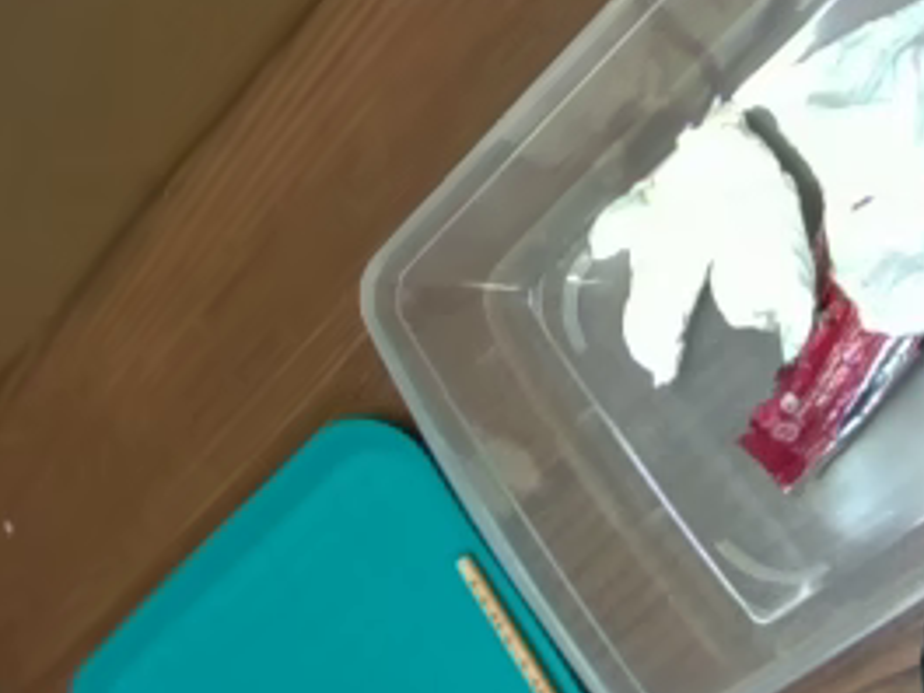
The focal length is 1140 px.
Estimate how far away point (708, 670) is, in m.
0.426
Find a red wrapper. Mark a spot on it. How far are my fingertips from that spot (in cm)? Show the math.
Where the fingertips would meet: pixel (376, 601), depth ~ 9.5 cm
Red wrapper: pixel (852, 362), depth ~ 37.3 cm
Forward = object depth - fingertip depth = 37.3 - 9.5 = 27.8 cm
Right of the fingertips ~ 15.6 cm
Down from the fingertips ~ 2.4 cm
Total distance = sqrt(forward**2 + right**2 + down**2) = sqrt(27.8**2 + 15.6**2 + 2.4**2) = 32.0 cm
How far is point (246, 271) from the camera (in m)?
0.598
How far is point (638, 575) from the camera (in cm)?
44.8
